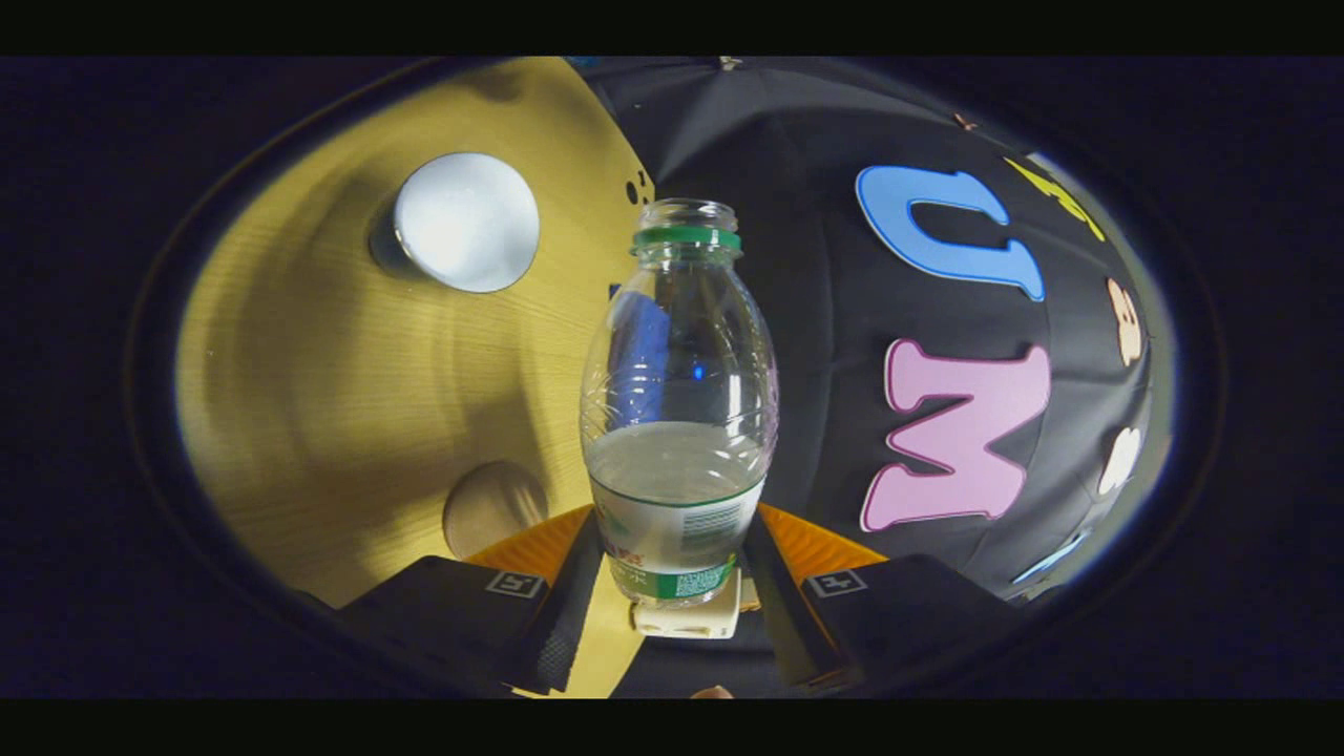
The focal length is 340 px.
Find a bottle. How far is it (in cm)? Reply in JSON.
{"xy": [678, 397], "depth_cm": 9.0}
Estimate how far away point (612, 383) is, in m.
0.094
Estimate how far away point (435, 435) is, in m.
0.130
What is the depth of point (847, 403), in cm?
41.6
